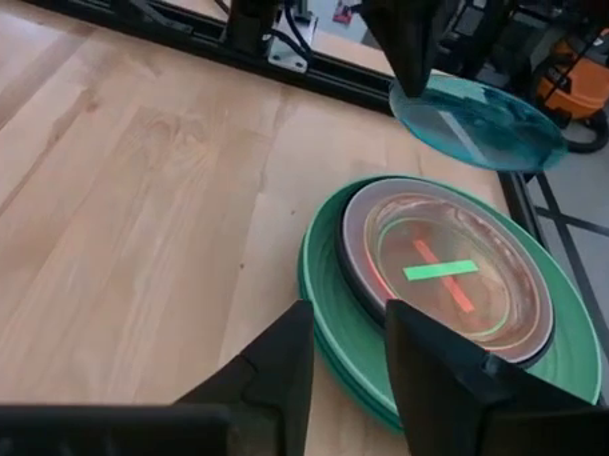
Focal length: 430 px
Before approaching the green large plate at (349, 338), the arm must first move 0.019 meters to the right and 0.109 meters down.
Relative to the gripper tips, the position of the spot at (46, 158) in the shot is higher.
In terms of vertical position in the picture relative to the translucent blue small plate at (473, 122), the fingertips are further down.
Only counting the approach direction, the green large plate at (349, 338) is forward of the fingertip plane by 0.157 meters.
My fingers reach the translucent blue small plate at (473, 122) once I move 0.117 meters to the right, 0.027 meters up and 0.244 meters forward.
